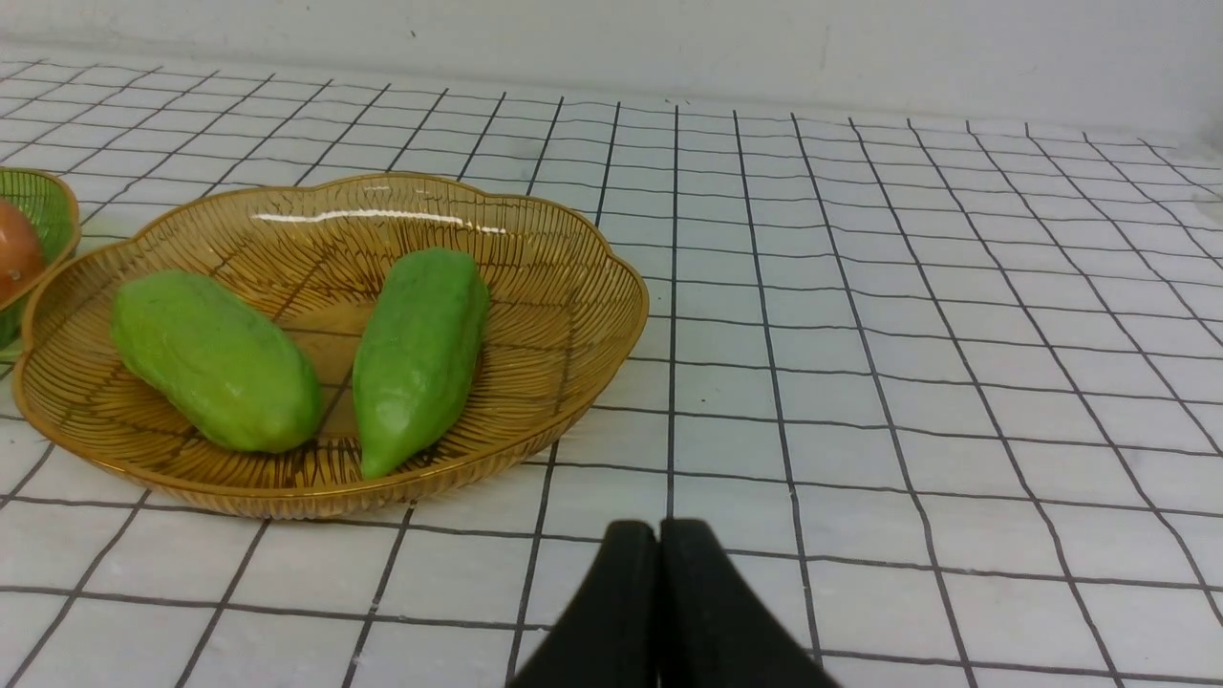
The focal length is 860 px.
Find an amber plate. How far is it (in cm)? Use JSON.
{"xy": [574, 286], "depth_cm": 44.0}
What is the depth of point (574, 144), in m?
0.649
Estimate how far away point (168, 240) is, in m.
0.425
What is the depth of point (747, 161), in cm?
64.8
